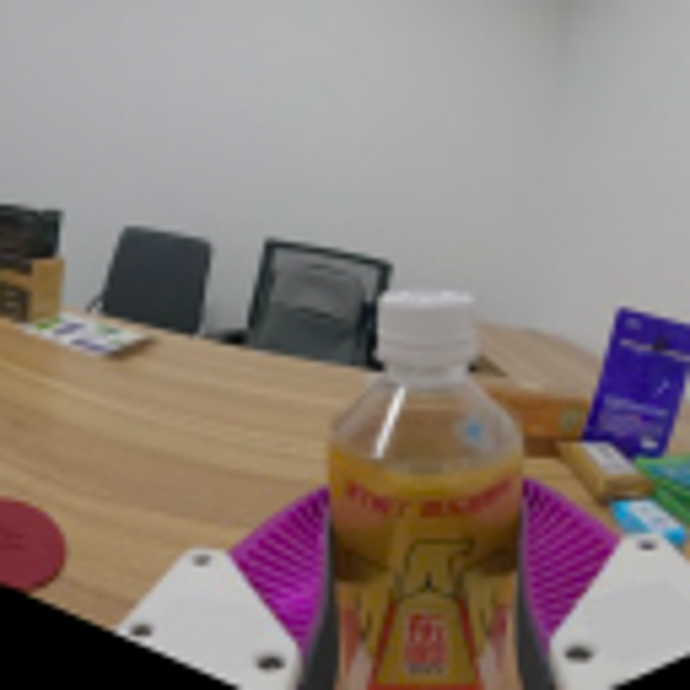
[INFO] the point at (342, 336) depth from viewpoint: 142cm.
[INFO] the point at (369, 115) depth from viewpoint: 165cm.
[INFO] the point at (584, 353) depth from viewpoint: 138cm.
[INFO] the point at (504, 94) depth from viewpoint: 167cm.
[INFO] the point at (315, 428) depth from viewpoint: 52cm.
